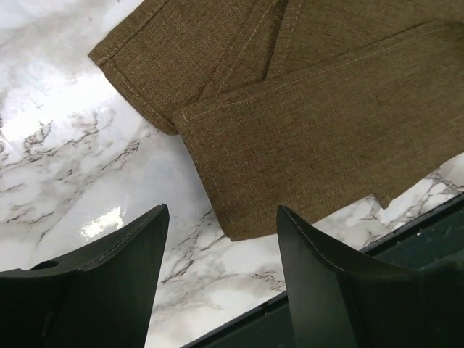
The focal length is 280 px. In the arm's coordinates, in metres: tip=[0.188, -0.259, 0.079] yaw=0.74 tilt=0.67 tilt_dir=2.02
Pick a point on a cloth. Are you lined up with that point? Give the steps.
Cloth: pixel (303, 106)
Where the gripper would land, going straight down: (210, 192)
Error right in the picture ≈ 0.068 m
Error up in the picture ≈ 0.055 m
Picture right, in the arm's axes = (cos(yaw), sin(yaw)) = (cos(0.74), sin(0.74)) = (0.738, 0.674)
Picture up, in the arm's axes = (-sin(yaw), cos(yaw)) = (-0.674, 0.738)
Move = error right * picture right + error up * picture up = 0.068 * (0.738, 0.674) + 0.055 * (-0.674, 0.738) = (0.013, 0.086) m
New position = tip + move = (0.188, -0.259) + (0.013, 0.086) = (0.201, -0.173) m
Distance to move = sqrt(0.013^2 + 0.086^2) = 0.087 m
Lined up (within 0.02 m)? 0.087 >= 0.02, so no
